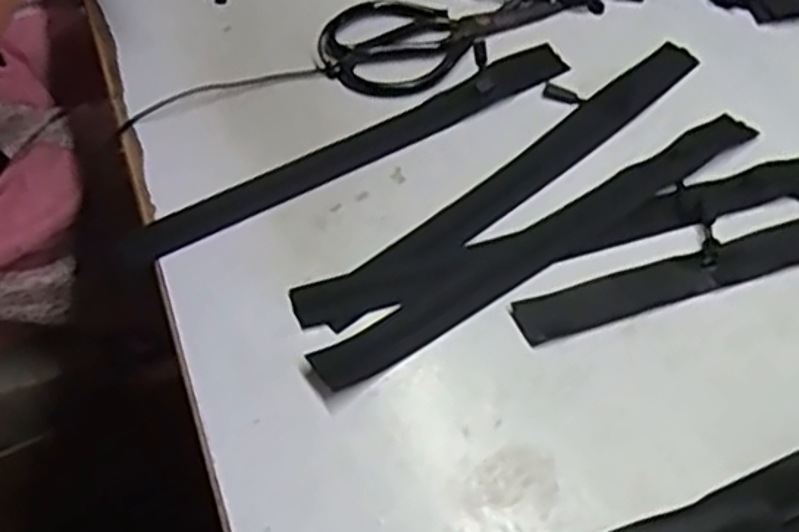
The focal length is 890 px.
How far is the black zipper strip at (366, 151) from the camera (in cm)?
61.9
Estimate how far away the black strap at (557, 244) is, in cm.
56.3
